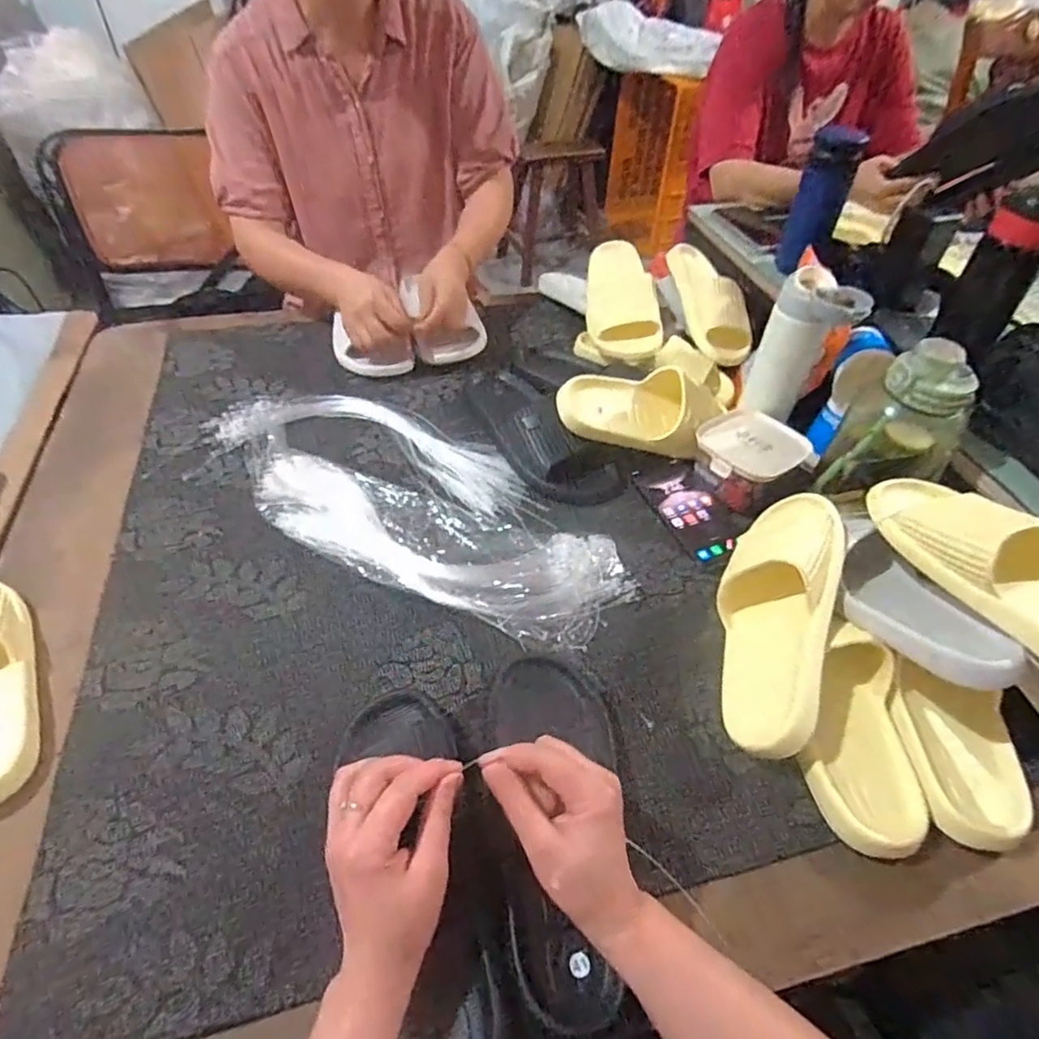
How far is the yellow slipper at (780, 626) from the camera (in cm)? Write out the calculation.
Edge pixels: (798, 493), (753, 756)
Physical span across the line of sight ≈ 23.4 cm
Apparent span = √((798 - 753)² + (756 - 493)²) = 267 px
Focal length ≈ 610 px
Distance from the camera = focal length × physical span / apparent span = 610 × 23.4 / 267 = 53.5 cm
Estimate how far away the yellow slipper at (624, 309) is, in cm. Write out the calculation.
Edge pixels: (611, 240), (630, 363)
Physical span across the line of sight ≈ 18.5 cm
Apparent span = √((630 - 611)² + (363 - 240)²) = 124 px
Distance from the camera = focal length × physical span / apparent span = 610 × 18.5 / 124 = 91.0 cm
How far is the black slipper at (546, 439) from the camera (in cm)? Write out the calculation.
Edge pixels: (477, 381), (603, 504)
Physical span across the line of sight ≈ 22.0 cm
Apparent span = √((603 - 477)² + (504 - 381)²) = 176 px
Distance from the camera = focal length × physical span / apparent span = 610 × 22.0 / 176 = 76.2 cm
